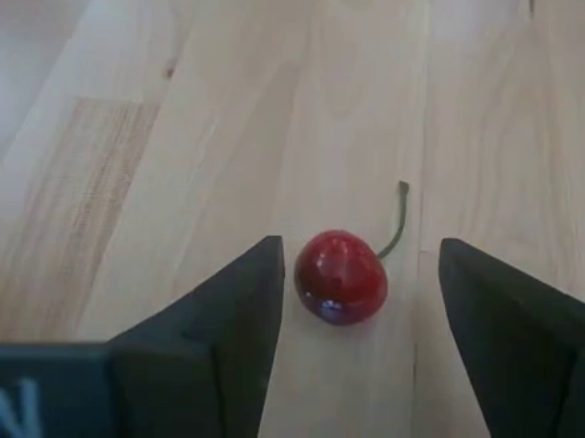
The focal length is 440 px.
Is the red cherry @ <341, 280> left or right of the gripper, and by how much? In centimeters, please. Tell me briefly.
Just about 0.5 cm to the left.
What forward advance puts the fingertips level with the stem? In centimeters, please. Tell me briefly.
2.5 cm from the fingertips.
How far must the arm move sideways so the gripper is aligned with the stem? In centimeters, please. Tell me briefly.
From here, 1.2 cm to the right.
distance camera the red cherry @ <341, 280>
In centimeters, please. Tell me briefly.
Roughly 10.9 cm from the viewpoint.
